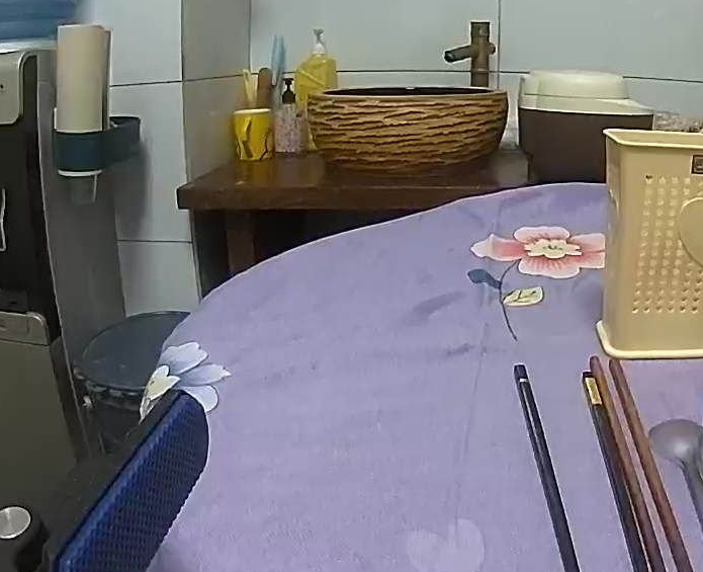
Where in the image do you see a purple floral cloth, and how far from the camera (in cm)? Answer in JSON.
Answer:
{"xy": [353, 344], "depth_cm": 45.1}

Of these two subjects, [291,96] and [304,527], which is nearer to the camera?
[304,527]

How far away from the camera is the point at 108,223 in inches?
43.85

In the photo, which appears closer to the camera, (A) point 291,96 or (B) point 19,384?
(B) point 19,384

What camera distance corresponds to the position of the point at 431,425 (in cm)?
34.9

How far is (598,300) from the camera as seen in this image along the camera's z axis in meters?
0.499

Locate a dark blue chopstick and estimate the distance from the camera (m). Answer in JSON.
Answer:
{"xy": [558, 521], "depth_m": 0.264}

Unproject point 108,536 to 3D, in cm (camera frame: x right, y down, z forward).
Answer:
(-3.5, 3.6, 7.9)

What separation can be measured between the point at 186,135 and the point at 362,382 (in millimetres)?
818

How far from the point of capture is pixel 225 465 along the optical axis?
32.1 cm

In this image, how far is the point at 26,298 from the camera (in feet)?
3.059

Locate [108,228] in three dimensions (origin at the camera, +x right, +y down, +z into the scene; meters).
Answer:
(-0.465, -0.098, 1.116)

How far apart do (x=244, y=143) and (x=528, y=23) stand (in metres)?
0.692

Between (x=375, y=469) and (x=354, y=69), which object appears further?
(x=354, y=69)

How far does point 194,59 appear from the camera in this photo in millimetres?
1084

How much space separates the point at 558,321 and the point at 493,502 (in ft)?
0.726

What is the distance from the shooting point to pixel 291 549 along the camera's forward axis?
26.2cm

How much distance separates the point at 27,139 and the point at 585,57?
117.1 centimetres

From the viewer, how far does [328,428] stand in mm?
353
